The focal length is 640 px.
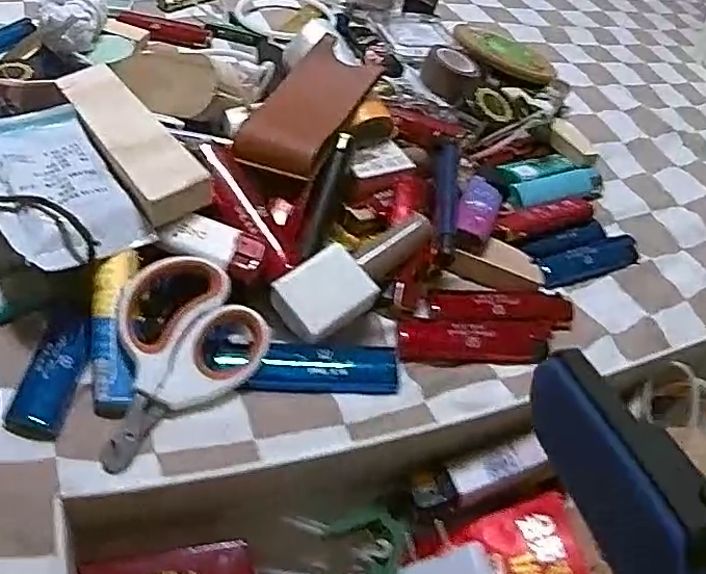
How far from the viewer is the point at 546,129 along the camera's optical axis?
43.0 centimetres

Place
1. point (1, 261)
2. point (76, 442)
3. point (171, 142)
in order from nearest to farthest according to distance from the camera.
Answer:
point (76, 442)
point (1, 261)
point (171, 142)

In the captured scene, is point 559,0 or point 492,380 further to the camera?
point 559,0

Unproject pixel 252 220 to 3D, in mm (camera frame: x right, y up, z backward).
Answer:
(-48, 31, -298)

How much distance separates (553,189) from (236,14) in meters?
0.28

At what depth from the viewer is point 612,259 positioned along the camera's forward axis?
37.3cm

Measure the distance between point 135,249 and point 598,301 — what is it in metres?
0.25

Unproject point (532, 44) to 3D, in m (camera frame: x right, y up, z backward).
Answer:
(0.179, 0.225, -0.567)

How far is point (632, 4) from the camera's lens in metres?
0.72

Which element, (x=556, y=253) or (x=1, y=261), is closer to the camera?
(x=1, y=261)

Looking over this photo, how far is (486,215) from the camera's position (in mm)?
353

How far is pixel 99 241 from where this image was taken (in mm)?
263

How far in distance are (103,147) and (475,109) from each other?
9.94 inches

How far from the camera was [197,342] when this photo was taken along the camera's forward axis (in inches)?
10.16

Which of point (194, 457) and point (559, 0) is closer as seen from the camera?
point (194, 457)

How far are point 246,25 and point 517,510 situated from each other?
393 millimetres

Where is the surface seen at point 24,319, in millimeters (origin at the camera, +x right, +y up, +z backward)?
(-145, -19, -259)

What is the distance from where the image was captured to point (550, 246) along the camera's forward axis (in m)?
0.37

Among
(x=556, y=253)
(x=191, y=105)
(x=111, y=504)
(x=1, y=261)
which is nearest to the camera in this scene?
(x=111, y=504)

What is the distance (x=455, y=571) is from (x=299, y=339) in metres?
0.14

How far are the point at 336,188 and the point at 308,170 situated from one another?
0.02 m

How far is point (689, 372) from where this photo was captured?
0.899 ft

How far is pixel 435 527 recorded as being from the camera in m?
0.23
